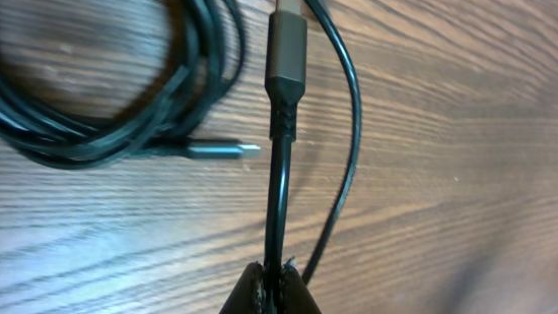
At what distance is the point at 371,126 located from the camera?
217 millimetres

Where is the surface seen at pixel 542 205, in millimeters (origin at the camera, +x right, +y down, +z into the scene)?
(303, 56, 377)

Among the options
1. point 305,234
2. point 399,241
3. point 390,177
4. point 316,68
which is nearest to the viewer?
point 316,68

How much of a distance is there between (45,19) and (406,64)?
193 mm

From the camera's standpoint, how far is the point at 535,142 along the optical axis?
322mm

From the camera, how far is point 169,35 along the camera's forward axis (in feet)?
0.47

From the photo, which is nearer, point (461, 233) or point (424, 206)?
point (424, 206)

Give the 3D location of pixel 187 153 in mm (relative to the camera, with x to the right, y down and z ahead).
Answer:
(-45, -1, 163)

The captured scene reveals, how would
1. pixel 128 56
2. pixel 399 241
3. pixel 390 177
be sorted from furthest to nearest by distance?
pixel 399 241, pixel 390 177, pixel 128 56

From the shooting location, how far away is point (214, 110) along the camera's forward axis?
165mm

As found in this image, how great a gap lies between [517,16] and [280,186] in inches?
10.33

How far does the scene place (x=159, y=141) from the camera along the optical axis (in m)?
0.15

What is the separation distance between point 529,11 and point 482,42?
0.05m

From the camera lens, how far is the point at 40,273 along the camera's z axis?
151mm

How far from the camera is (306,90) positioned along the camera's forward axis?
0.19 m

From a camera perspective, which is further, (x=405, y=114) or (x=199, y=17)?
(x=405, y=114)

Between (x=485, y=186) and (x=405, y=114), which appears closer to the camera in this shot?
(x=405, y=114)

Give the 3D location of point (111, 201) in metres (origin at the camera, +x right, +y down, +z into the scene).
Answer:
(-0.080, 0.021, 0.155)

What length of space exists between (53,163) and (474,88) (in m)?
0.28

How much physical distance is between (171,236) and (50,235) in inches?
2.17

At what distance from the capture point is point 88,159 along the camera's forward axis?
0.14 meters

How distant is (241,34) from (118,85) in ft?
0.20

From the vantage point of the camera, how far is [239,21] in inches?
6.16
